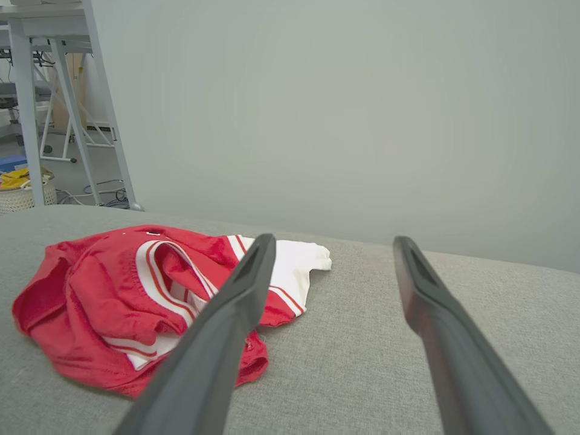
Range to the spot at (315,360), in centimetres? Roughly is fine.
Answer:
26 cm
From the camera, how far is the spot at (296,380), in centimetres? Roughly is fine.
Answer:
25 cm
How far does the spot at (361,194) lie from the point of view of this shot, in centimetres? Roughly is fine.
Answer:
66 cm
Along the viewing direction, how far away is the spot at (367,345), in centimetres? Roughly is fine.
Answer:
27 cm
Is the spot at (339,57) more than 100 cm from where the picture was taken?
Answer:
no
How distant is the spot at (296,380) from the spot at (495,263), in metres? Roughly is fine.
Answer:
0.37 m
